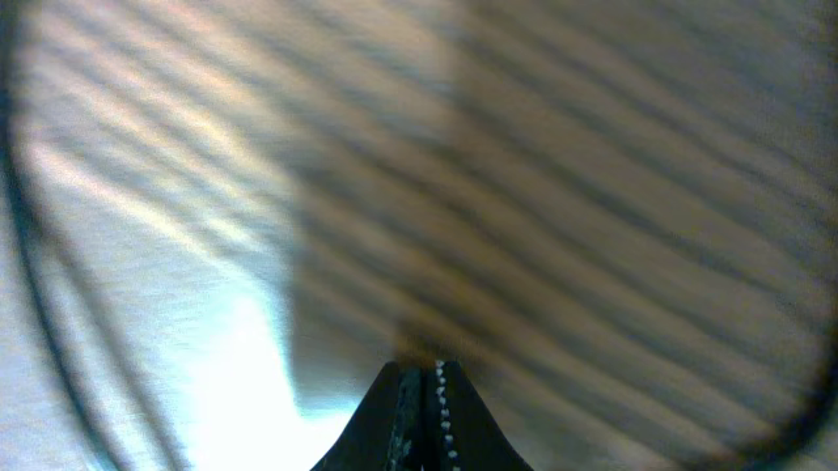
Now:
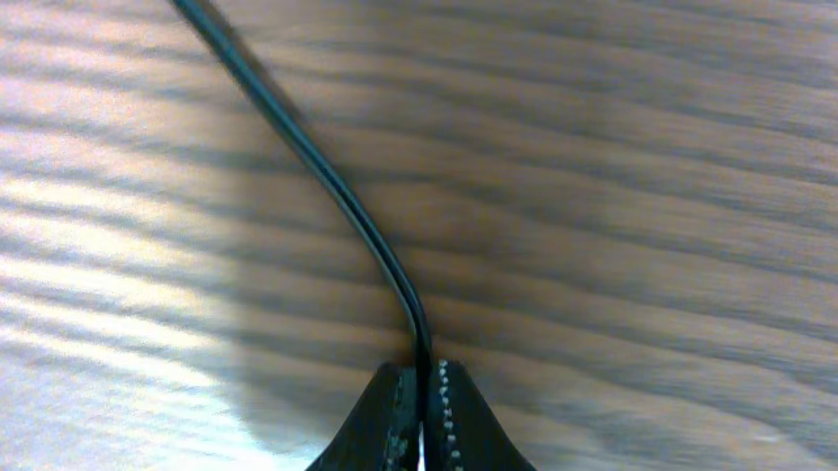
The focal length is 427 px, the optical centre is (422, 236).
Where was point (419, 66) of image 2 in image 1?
[795, 179]
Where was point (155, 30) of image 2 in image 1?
[570, 39]
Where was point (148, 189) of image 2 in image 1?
[489, 187]
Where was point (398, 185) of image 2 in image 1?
[722, 277]
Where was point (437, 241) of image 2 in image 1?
[730, 339]
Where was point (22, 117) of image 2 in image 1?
[397, 67]
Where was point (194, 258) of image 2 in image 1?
[502, 269]
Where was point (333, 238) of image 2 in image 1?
[640, 301]
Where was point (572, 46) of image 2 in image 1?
out of view
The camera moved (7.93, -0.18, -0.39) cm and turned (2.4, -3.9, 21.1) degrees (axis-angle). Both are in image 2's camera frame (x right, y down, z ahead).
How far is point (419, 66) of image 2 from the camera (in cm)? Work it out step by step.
In image 1: (795, 179)
Lens distortion: small
Corrected for the turn = (795, 179) rotated by (-2.4, 3.9, -21.1) degrees = (798, 52)
Shift in x = 798 − 419 = 379 px
Pixels from centre = 798 − 422 = 376 px
Depth = (focal length × move right − pixels from centre × move ahead) ÷ shift = (427 × 7.93 − 376 × (-0.39)) ÷ 379 = (3386.11 − (-146.64)) ÷ 379 = 3532.75 ÷ 379 = 9.3 cm
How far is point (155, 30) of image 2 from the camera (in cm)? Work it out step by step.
In image 1: (570, 39)
Lens distortion: small
Corrected for the turn = (570, 39) rotated by (-2.4, 3.9, -21.1) degrees = (521, 11)
Shift in x = 521 − 155 = 366 px
Pixels from centre = 521 − 422 = 99 px
Depth = (focal length × move right − pixels from centre × move ahead) ÷ shift = (427 × 7.93 − 99 × (-0.39)) ÷ 366 = (3386.11 − (-38.61)) ÷ 366 = 3424.72 ÷ 366 = 9.4 cm
